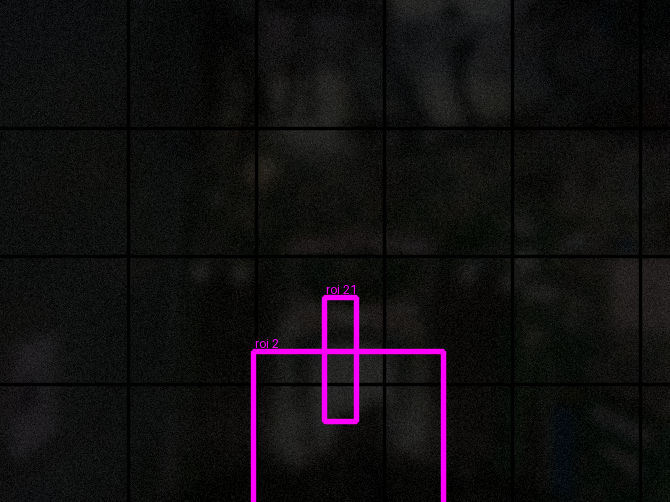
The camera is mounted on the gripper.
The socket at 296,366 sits 222 mm from the camera.
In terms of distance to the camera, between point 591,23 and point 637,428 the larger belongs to point 591,23.
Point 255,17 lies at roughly 236 mm from the camera.
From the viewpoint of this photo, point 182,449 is 220 mm away.
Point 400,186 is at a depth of 227 mm.
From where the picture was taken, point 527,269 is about 227 mm away.
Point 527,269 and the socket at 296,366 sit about 136 mm from each other.
